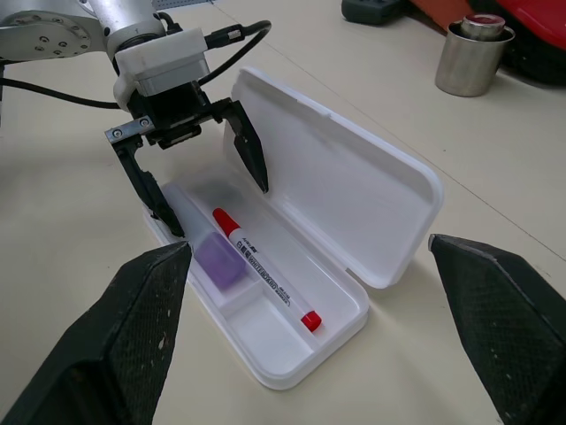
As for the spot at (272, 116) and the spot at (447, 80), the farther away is the spot at (447, 80).
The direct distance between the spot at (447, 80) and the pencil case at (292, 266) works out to 345 mm.
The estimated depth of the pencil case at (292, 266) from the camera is 266 mm.
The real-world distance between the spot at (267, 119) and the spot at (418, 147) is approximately 186 mm.
